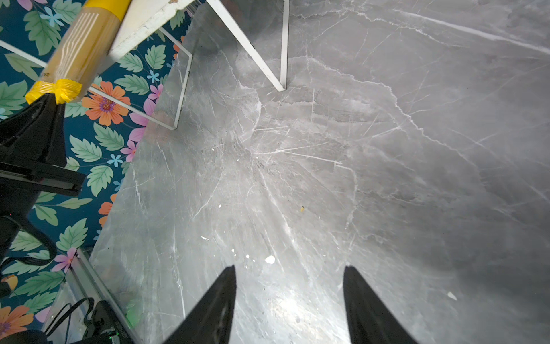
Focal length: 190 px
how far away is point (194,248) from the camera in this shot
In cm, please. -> 30.6
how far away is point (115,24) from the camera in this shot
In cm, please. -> 25.9
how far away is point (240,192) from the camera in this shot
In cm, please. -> 29.3
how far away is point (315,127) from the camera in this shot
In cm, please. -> 26.4
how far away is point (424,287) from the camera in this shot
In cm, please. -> 16.6
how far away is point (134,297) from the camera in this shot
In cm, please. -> 34.0
